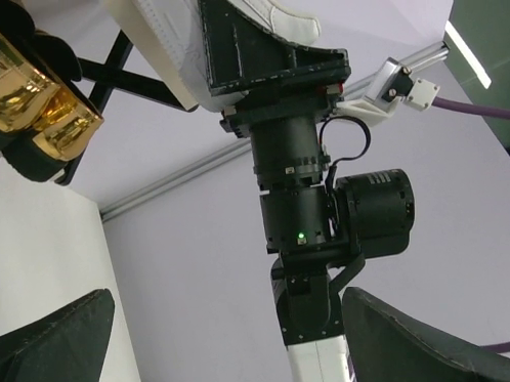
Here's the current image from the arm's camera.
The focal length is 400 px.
How much more forward travel do the fingers need to be level with the chunky white sneaker at (173,20)?
25.0 centimetres.
Should the jaws be shifted right to match up with the chunky white sneaker at (173,20)? Return a boolean.
False
